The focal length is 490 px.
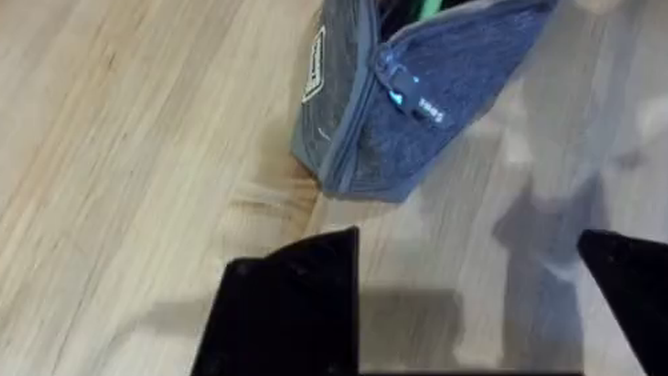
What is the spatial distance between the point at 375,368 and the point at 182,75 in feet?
0.672

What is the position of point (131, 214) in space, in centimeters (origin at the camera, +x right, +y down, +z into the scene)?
(-11.2, 1.5, 27.7)

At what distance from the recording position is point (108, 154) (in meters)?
0.286

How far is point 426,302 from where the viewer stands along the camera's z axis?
10.54 inches

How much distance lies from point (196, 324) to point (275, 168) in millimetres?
96

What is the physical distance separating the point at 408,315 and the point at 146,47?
224mm

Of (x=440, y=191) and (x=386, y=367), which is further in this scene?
(x=440, y=191)

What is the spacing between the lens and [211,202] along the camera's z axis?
280mm

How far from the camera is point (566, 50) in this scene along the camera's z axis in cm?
31.6

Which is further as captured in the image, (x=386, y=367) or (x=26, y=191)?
(x=26, y=191)

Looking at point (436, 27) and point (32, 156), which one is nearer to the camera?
point (436, 27)

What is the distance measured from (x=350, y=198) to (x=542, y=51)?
0.534ft

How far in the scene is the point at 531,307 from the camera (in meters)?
0.268

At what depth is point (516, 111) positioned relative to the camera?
30.2 centimetres

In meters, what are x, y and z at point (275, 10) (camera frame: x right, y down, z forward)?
(-0.037, -0.113, 0.316)

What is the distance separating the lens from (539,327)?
265 millimetres

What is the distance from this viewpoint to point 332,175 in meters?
0.248

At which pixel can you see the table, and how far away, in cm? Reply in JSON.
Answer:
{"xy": [98, 186], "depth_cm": 28.0}
